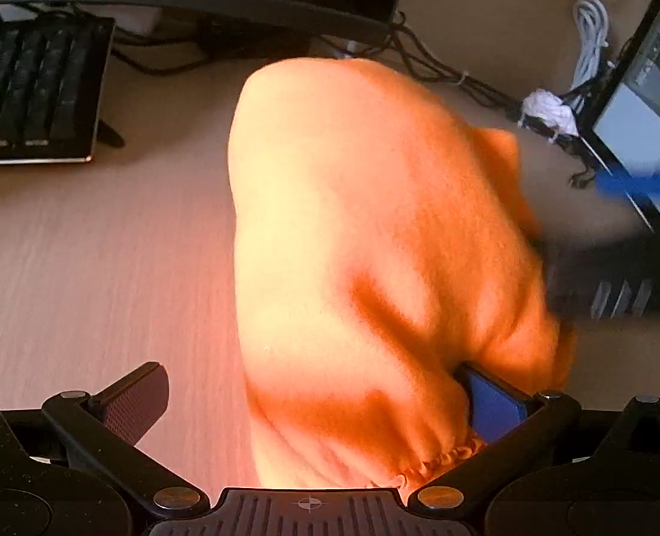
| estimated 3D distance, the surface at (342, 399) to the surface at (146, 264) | 13.8 centimetres |
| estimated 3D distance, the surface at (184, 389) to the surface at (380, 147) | 12.7 centimetres |
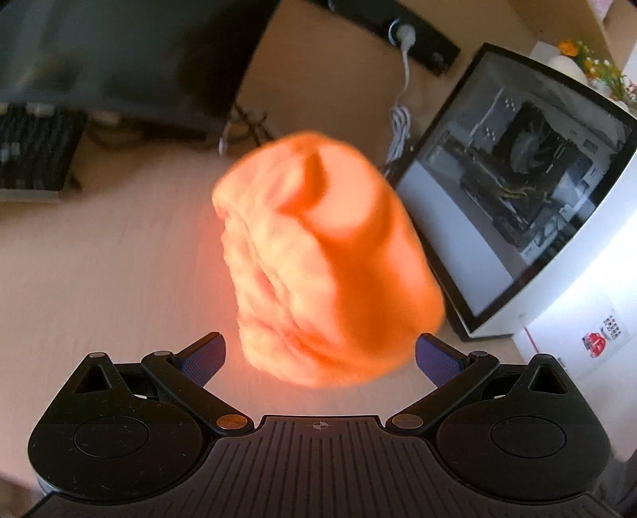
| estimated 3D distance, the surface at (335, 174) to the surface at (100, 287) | 26.4 centimetres |
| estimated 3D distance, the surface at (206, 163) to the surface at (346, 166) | 24.0 centimetres |
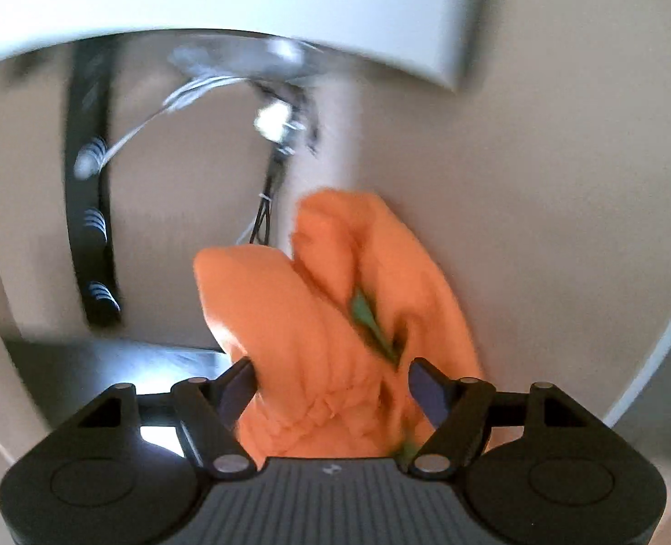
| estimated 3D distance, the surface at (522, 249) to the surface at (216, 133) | 46.6 centimetres |
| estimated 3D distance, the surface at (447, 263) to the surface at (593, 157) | 11.5 centimetres |
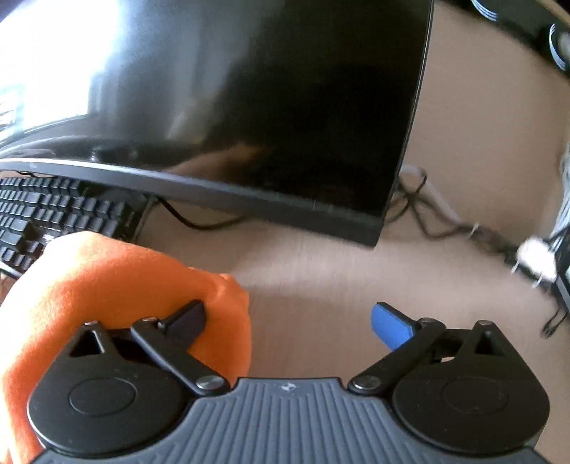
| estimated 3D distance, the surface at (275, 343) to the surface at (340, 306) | 7.2 centimetres |
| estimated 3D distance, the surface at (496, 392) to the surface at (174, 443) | 7.0 centimetres |
